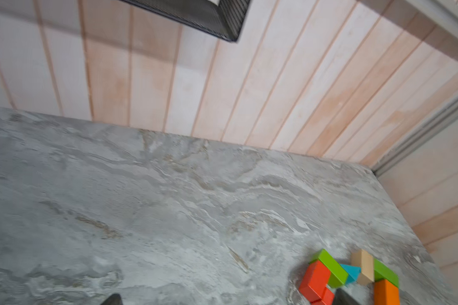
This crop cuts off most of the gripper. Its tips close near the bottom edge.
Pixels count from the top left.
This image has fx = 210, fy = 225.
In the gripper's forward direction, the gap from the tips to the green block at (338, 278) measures 201 millimetres.
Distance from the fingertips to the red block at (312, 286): 315 millimetres.
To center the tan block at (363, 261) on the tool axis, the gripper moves 277 millimetres right and 243 millimetres down.
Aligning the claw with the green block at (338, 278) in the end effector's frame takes 200 millimetres right and 231 millimetres down.
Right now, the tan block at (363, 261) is 445 millimetres from the gripper tips.
